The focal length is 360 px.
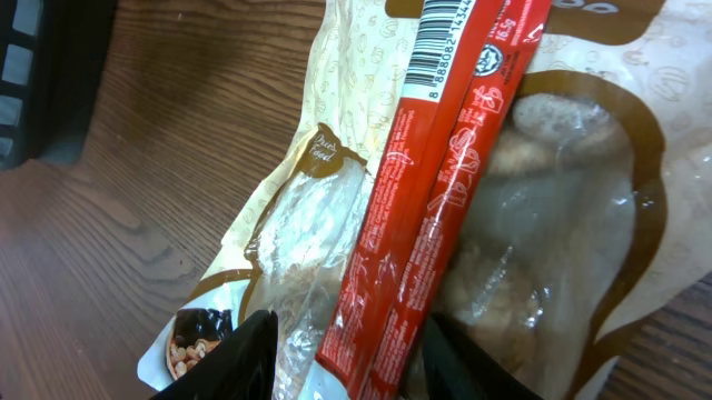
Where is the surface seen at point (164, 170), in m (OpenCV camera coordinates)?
(-0.122, -0.018, 0.232)

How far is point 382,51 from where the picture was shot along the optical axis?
0.114m

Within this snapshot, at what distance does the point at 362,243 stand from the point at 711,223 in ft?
0.269

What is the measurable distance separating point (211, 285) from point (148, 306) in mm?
110

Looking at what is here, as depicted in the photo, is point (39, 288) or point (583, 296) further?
point (39, 288)

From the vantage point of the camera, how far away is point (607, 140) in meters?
0.079

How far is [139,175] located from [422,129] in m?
0.229

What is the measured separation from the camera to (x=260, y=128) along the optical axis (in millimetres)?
183

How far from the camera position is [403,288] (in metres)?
0.091

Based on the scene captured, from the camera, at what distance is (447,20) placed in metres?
0.093

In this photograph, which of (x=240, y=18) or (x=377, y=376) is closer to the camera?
(x=377, y=376)

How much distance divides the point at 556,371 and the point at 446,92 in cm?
7.4

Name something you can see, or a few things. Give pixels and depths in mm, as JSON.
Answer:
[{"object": "crinkled plastic bag", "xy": [556, 235], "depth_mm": 87}]

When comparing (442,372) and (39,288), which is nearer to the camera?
(442,372)

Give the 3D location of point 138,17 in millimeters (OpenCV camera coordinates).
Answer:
(-164, -139, 274)

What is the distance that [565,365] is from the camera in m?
0.088

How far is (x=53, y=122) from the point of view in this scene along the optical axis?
11.35 inches

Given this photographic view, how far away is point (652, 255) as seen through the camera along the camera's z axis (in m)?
0.085
